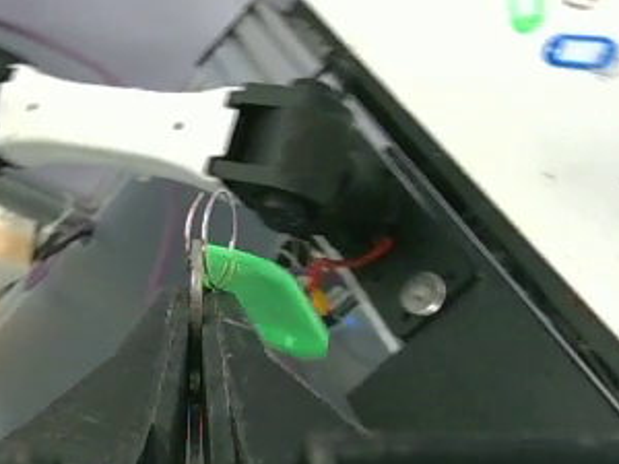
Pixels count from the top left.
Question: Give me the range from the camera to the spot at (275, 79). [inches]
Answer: about 28.5 in

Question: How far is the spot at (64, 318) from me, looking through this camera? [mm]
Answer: about 799 mm

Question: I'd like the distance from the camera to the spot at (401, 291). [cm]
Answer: about 56.4 cm

